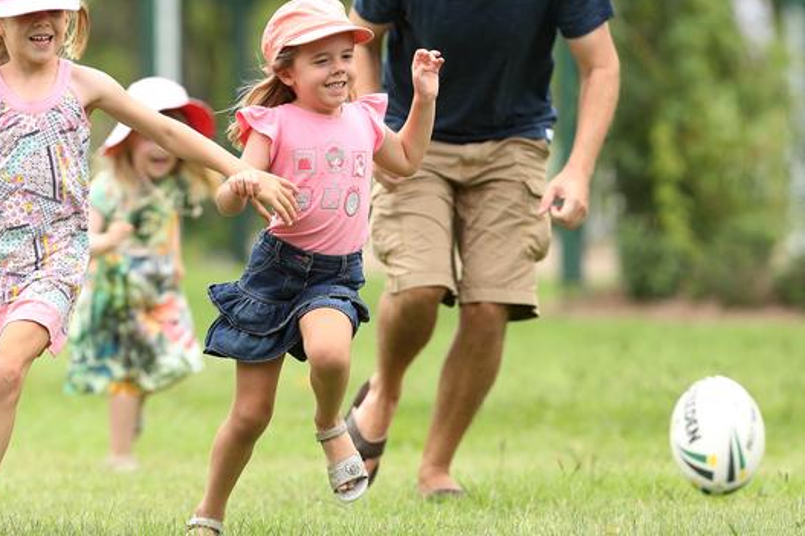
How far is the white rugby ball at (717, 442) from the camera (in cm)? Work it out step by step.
Endpoints: (717, 375), (717, 495)
Physical span ≈ 37.6 cm
Span in the image = 495 - 375 = 120 px
Focal length ≈ 4170 px
Depth = focal length × physical span / span in the image = 4170 × 37.6 / 120 = 1306.6 cm
